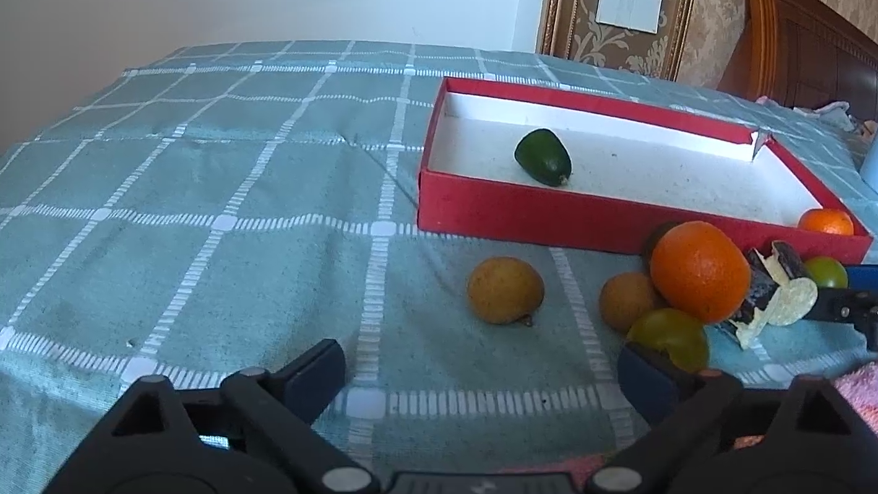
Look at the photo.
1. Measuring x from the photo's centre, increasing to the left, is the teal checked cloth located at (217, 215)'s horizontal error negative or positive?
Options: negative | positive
positive
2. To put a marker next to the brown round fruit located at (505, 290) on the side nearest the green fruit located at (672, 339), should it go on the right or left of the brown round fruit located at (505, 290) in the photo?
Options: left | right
right
